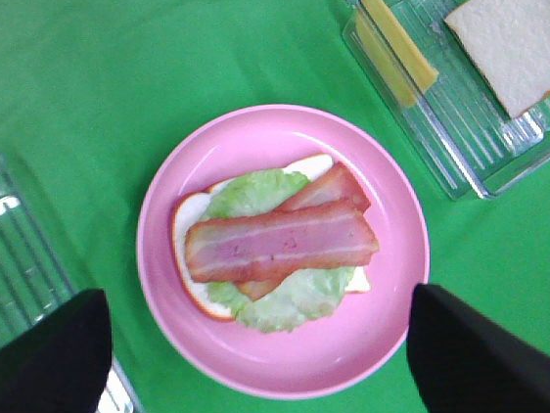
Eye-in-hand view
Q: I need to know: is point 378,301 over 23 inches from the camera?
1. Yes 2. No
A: 2
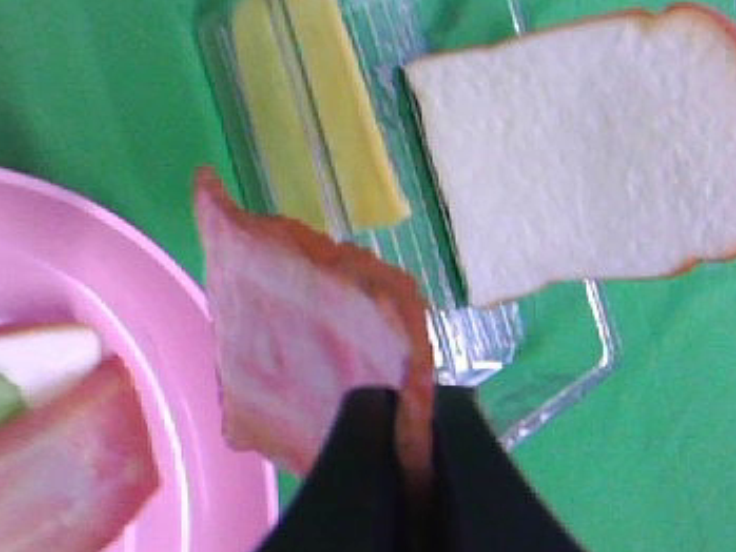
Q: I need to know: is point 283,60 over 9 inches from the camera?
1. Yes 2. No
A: 1
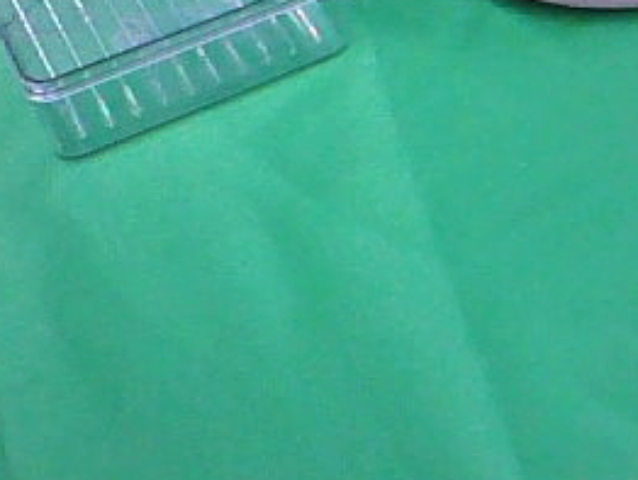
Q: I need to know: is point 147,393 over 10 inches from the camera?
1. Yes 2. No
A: 1
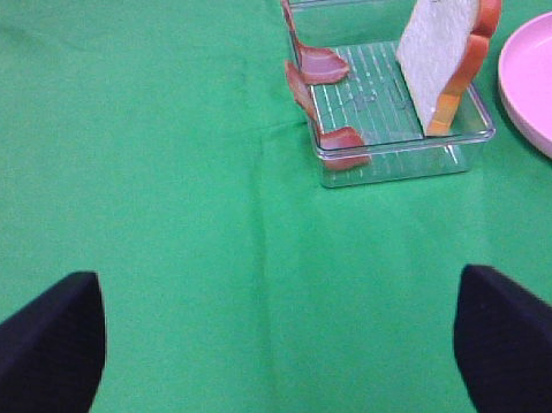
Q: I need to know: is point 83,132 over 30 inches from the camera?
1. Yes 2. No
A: 2
